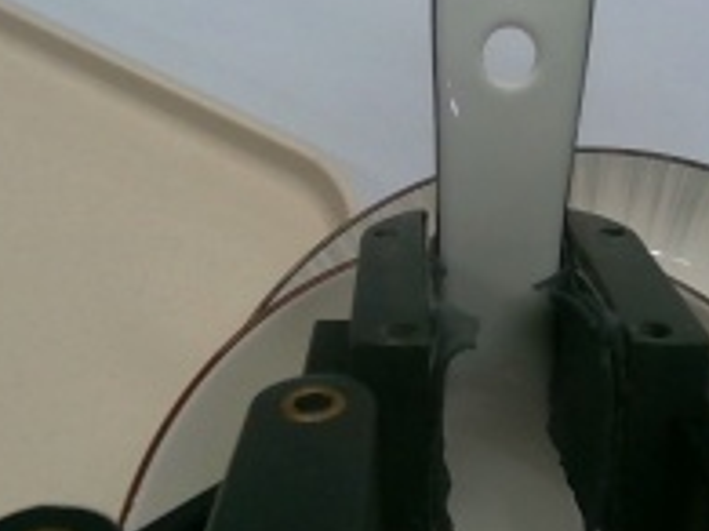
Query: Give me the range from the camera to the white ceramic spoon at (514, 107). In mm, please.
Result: 84 mm
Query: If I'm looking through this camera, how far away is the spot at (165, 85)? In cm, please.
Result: 24.8 cm
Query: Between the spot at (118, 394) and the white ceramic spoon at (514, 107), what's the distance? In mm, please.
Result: 157 mm
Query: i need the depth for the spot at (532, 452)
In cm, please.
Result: 10.5 cm
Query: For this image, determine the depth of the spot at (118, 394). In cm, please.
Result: 21.1 cm
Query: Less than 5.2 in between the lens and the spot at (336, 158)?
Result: no
